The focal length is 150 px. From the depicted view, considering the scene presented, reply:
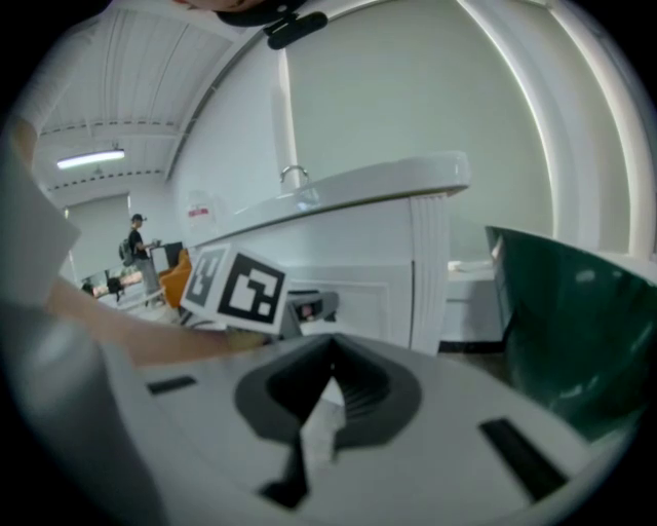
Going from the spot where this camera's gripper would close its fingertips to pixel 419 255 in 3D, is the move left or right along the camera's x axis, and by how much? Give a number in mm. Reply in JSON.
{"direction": "right", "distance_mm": 135}

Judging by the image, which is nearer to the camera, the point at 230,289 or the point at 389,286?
the point at 230,289

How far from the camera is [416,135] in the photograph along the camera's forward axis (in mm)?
599

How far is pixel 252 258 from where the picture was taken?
0.124m

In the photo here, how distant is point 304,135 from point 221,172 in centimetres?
91.9

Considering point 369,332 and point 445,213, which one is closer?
point 445,213

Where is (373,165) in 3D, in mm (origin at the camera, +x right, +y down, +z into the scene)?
(60, -134, 197)

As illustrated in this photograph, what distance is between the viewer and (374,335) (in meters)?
0.271

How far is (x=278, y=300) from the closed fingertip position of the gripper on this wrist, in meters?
0.054

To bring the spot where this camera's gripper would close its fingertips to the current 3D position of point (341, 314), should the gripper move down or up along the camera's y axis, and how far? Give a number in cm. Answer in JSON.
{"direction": "down", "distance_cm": 5.4}

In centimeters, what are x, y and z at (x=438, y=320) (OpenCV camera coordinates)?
(17.9, 10.0, 21.7)

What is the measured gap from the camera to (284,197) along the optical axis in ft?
0.901

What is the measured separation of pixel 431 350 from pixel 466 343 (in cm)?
72.5

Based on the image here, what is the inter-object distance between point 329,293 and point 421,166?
0.756 feet

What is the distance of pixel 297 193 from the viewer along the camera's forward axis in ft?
0.857

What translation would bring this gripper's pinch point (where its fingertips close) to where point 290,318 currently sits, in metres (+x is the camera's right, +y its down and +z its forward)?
(-0.039, 0.013, 0.056)

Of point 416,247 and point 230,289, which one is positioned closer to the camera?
point 230,289

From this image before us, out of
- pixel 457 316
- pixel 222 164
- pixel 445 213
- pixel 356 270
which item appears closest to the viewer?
pixel 445 213

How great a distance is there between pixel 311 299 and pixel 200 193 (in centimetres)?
182.1

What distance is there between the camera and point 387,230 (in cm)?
22.1

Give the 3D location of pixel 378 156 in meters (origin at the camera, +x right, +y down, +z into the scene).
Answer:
(0.255, -0.557, 0.726)

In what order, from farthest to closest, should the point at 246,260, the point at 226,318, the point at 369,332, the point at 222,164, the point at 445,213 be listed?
1. the point at 222,164
2. the point at 369,332
3. the point at 445,213
4. the point at 246,260
5. the point at 226,318

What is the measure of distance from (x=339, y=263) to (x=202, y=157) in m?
2.274

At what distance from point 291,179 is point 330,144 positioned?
33.7cm

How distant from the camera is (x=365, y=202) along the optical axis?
227 millimetres

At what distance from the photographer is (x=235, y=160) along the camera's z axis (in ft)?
3.417

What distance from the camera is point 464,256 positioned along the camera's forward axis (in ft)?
2.176
